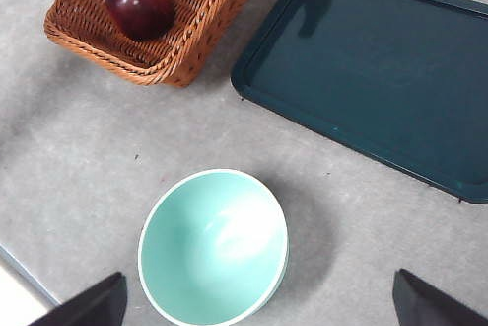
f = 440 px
Q1. Relative to the gripper's current aim, how far over and up or down is the plum in centimeters? Return JSON. Positive means right and up.
A1. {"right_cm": -12.1, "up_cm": 7.5}

Q2. To grab the dark flat tray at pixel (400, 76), do I steer left or right? Return JSON.
A2. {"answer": "right"}

Q3. From the hand camera, give the dark flat tray's vertical offset from the gripper centerline. Report lengths in centimeters. Return JSON. Positive means up.
A3. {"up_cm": 1.5}

